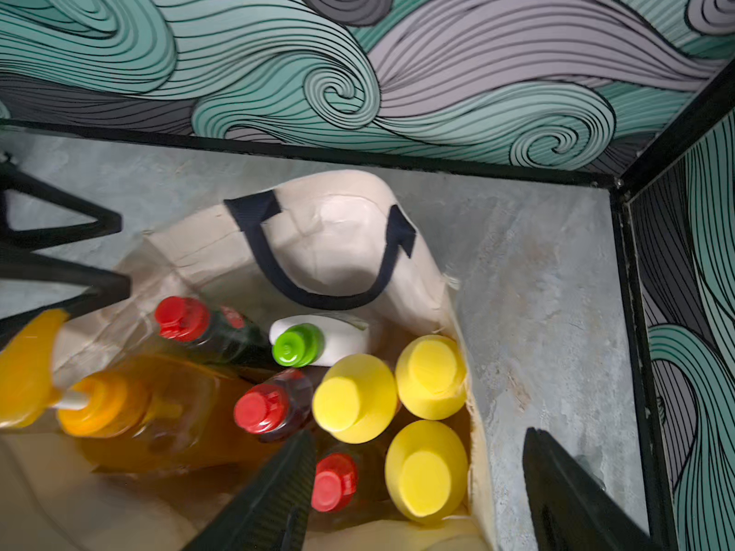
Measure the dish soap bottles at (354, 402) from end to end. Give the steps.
Real size ≈ 5.1 cm
Endpoints: (331, 434), (384, 363)
Apparent size = √((384 - 331)² + (434 - 363)²) = 89 px
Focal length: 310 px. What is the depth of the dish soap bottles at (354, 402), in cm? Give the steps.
Distance from the camera = focal length × real size / apparent size = 310 × 5.1 / 89 = 17.8 cm
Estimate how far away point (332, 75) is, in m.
0.437
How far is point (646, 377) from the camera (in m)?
0.425
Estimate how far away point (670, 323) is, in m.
0.425
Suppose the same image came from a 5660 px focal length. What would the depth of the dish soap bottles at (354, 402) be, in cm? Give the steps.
Distance from the camera = focal length × real size / apparent size = 5660 × 5.1 / 89 = 324.3 cm
